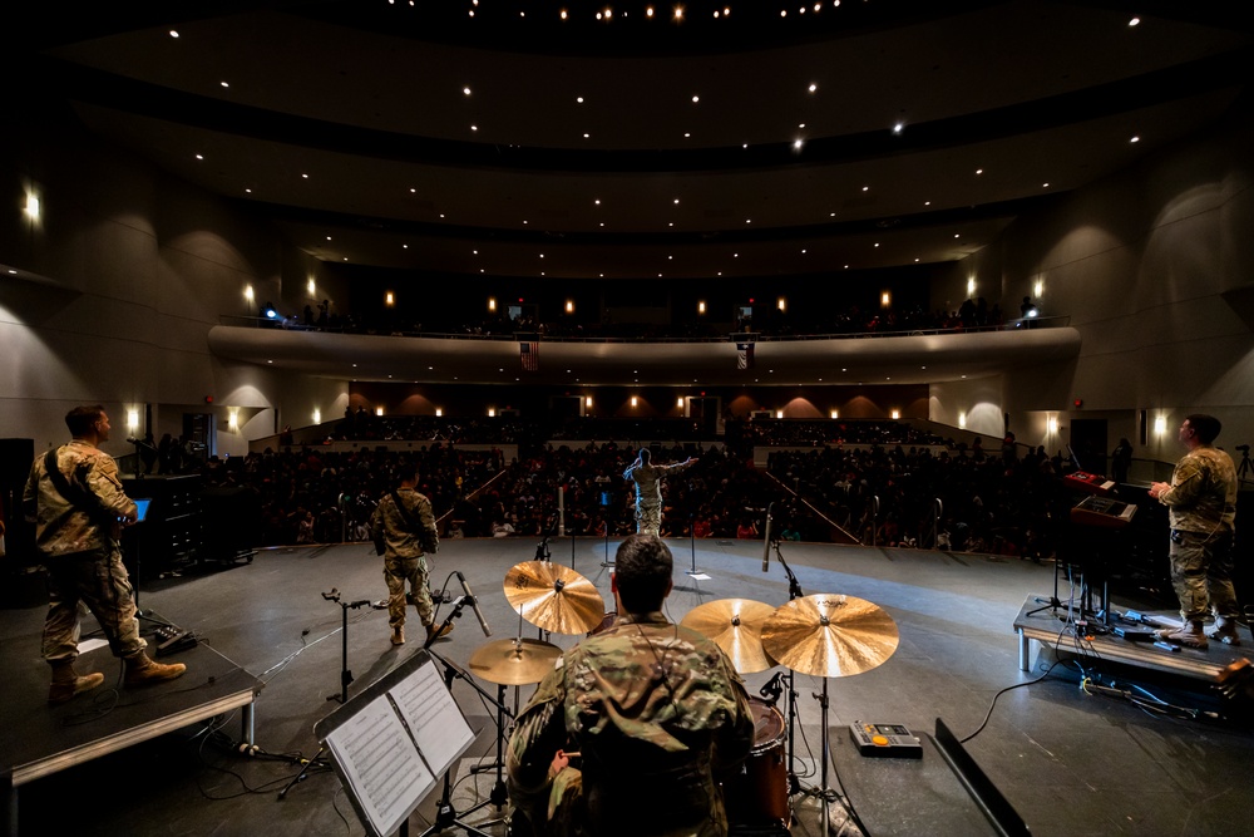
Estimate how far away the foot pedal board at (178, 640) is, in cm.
423.8
